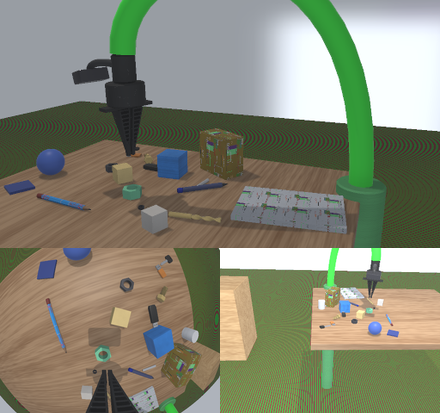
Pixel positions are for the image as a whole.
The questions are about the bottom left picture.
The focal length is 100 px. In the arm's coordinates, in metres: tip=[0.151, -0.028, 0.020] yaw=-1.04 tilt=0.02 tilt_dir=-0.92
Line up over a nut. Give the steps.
Nut: pixel (103, 357)
Where the gripper would land: (104, 350)
Offset right in the image ≈ -0.003 m
Offset up in the image ≈ -0.012 m
Image right, in the arm's axes = (cos(yaw), sin(yaw)) = (cos(-1.04), sin(-1.04)) = (0.506, -0.862)
Image up, in the arm's axes = (-sin(yaw), cos(yaw)) = (0.862, 0.506)
Move = offset right × image right + offset up × image up = -0.003 × (0.506, -0.862) + (-0.012) × (0.862, 0.506) = (-0.012, -0.003) m
Target = tip + move = (0.151, -0.028) + (-0.012, -0.003) = (0.139, -0.031) m
Length of the move = √((-0.012)² + (-0.003)²) = 0.012 m
Lined up before the move (within 0.02 m)? 0.012 < 0.02, so yes
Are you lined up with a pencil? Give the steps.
Pencil: pixel (55, 324)
Where the gripper would land: (104, 350)
Offset right in the image ≈ -0.108 m
Offset up in the image ≈ 0.062 m
Image right, in the arm's axes = (cos(yaw), sin(yaw)) = (cos(-1.04), sin(-1.04)) = (0.506, -0.862)
Image up, in the arm's axes = (-sin(yaw), cos(yaw)) = (0.862, 0.506)
Move = offset right × image right + offset up × image up = -0.108 × (0.506, -0.862) + 0.062 × (0.862, 0.506) = (-0.001, 0.124) m
Target = tip + move = (0.151, -0.028) + (-0.001, 0.124) = (0.150, 0.096) m
Length of the move = √((-0.001)² + 0.124²) = 0.124 m
Lined up (within 0.02 m)? 0.124 ≥ 0.02, so no
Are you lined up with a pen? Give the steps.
Pen: pixel (140, 373)
Where the gripper would land: (104, 350)
Offset right in the image ≈ 0.098 m
Offset up in the image ≈ -0.069 m
Image right, in the arm's axes = (cos(yaw), sin(yaw)) = (cos(-1.04), sin(-1.04)) = (0.506, -0.862)
Image up, in the arm's axes = (-sin(yaw), cos(yaw)) = (0.862, 0.506)
Move = offset right × image right + offset up × image up = 0.098 × (0.506, -0.862) + (-0.069) × (0.862, 0.506) = (-0.010, -0.119) m
Target = tip + move = (0.151, -0.028) + (-0.010, -0.119) = (0.141, -0.147) m
Length of the move = √((-0.010)² + (-0.119)²) = 0.119 m
Lined up (within 0.02 m)? 0.119 ≥ 0.02, so no
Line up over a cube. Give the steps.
Cube: pixel (120, 317)
Where the gripper would land: (104, 350)
Offset right in the image ≈ 0.025 m
Offset up in the image ≈ 0.080 m
Image right, in the arm's axes = (cos(yaw), sin(yaw)) = (cos(-1.04), sin(-1.04)) = (0.506, -0.862)
Image up, in the arm's axes = (-sin(yaw), cos(yaw)) = (0.862, 0.506)
Move = offset right × image right + offset up × image up = 0.025 × (0.506, -0.862) + 0.080 × (0.862, 0.506) = (0.082, 0.019) m
Target = tip + move = (0.151, -0.028) + (0.082, 0.019) = (0.233, -0.009) m
Length of the move = √(0.082² + 0.019²) = 0.084 m
Lined up before the move (within 0.02 m)? 0.084 ≥ 0.02, so no
